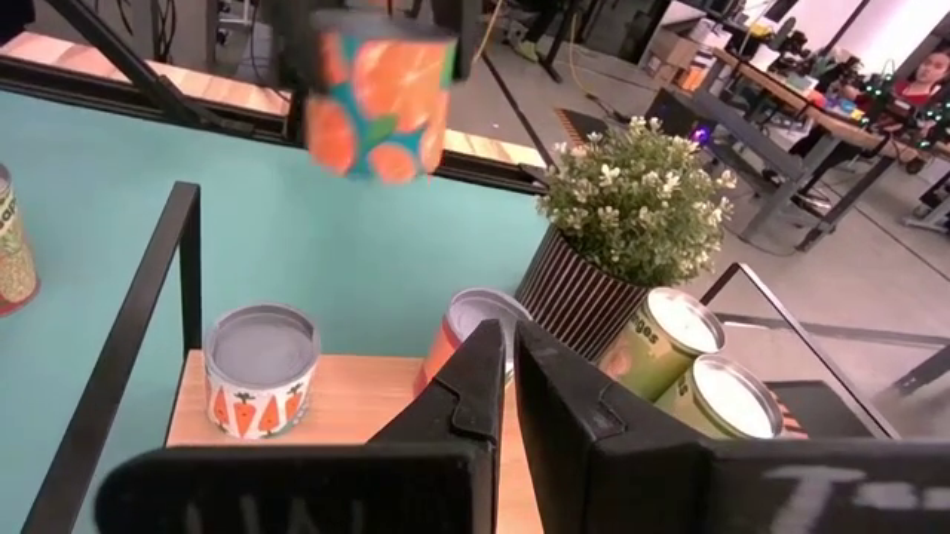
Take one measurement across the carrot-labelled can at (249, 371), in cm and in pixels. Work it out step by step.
True span ~ 5.6 cm
Opposite edges: (207, 371), (313, 371)
Apparent span = 313 - 207 = 106 px
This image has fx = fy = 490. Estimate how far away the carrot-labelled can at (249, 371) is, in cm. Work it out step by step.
Depth = focal length * true span / apparent span = 490 * 5.6 / 106 = 25.9 cm
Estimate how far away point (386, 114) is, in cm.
19.7
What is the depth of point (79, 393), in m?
0.322
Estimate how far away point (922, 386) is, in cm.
236.1
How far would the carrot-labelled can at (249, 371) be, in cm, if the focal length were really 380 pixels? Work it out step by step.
Depth = focal length * true span / apparent span = 380 * 5.6 / 106 = 20.1 cm
